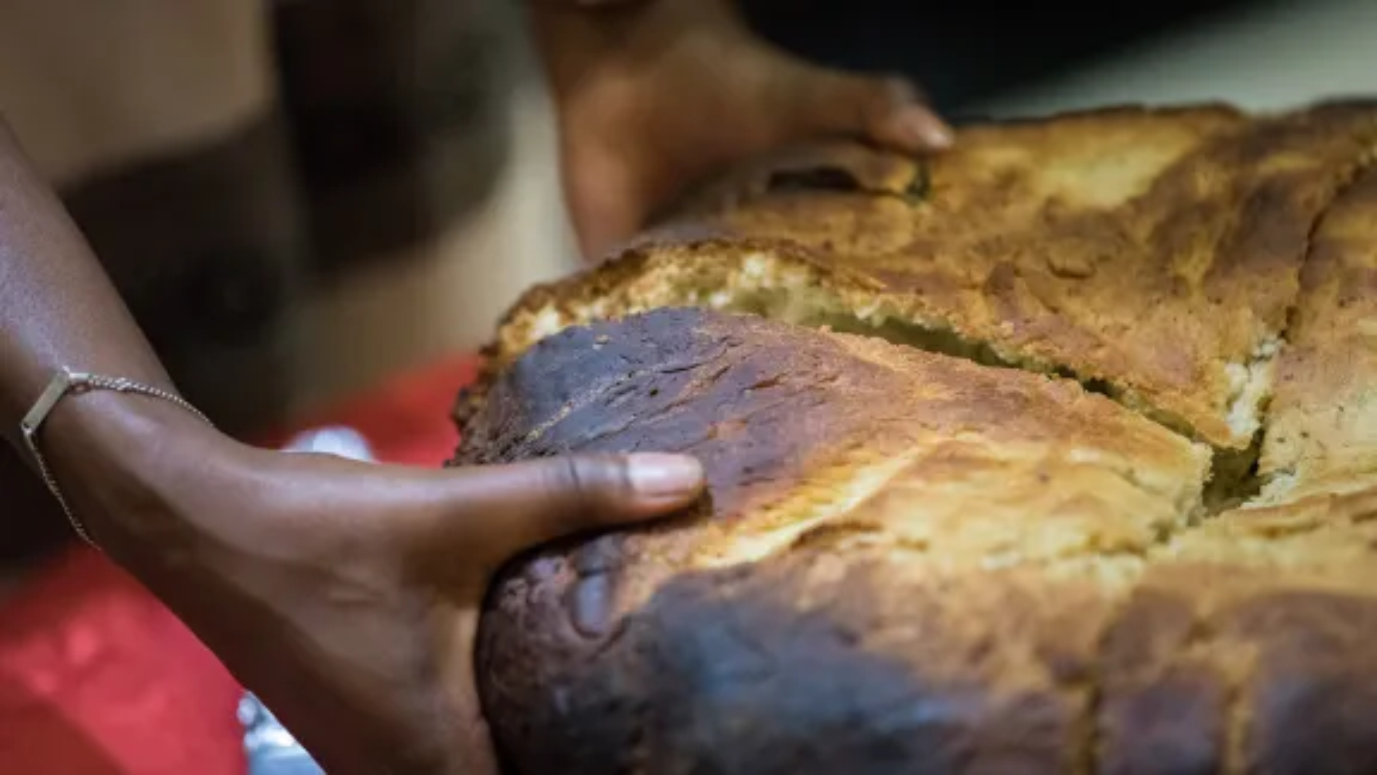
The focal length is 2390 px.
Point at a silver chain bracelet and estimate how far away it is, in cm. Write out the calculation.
Location: (77, 388)
Endpoints: (39, 472), (123, 379)
Size in the image = sqrt((123 - 39)**2 + (472 - 379)**2) = 125 px
Actual size ~ 2.9 cm
Distance from the camera = focal length * actual size / size in the image = 2390 * 2.9 / 125 = 55.4 cm
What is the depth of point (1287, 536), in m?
0.51
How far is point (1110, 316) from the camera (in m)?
0.60
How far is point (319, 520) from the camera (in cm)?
52.8
